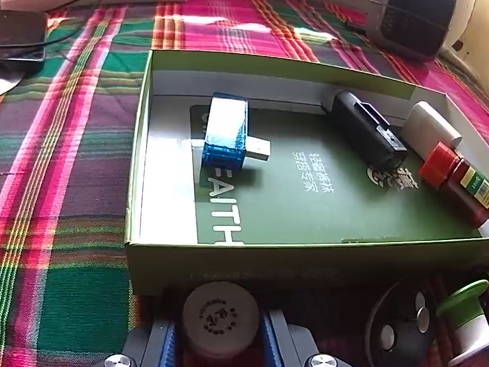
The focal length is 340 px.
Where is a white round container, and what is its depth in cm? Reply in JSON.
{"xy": [220, 320], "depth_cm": 11.5}
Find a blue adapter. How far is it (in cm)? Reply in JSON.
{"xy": [226, 135], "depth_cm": 17.1}
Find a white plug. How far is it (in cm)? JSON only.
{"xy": [432, 127], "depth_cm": 19.3}
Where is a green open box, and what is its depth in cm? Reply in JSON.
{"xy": [326, 249], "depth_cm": 11.0}
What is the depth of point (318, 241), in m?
0.154
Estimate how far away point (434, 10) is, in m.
0.304
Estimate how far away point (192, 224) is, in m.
0.151
